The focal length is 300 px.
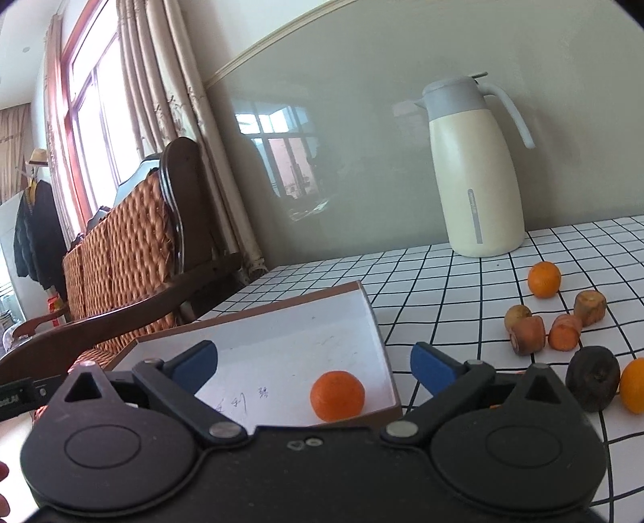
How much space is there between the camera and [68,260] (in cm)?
133.3

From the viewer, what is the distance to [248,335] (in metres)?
0.364

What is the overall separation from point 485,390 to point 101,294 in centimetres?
129.9

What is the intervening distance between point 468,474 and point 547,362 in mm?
201

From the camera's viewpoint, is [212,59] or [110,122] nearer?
[212,59]

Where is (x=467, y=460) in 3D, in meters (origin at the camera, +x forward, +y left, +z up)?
(0.043, -0.029, -0.035)

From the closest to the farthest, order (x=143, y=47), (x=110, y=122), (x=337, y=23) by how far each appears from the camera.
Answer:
1. (x=337, y=23)
2. (x=143, y=47)
3. (x=110, y=122)

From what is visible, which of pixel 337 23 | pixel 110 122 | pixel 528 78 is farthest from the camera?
pixel 110 122

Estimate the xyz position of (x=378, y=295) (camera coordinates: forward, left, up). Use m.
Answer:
(0.401, -0.085, -0.030)

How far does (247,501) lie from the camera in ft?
0.123

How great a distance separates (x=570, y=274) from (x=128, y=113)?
45.58 inches

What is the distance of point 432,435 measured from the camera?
5.6cm

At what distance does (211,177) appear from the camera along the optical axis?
28.10 inches

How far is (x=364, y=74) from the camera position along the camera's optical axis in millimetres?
497

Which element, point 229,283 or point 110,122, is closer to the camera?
point 229,283

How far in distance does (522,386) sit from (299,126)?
65.8 cm

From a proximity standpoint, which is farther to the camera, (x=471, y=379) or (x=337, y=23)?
(x=337, y=23)

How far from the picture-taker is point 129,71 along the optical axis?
66.4 cm

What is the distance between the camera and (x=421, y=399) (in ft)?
0.650

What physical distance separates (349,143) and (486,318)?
451 millimetres

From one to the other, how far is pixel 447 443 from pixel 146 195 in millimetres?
831

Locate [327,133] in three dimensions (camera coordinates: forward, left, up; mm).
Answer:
(587, -23, 295)

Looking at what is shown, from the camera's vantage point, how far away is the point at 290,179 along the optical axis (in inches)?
26.42
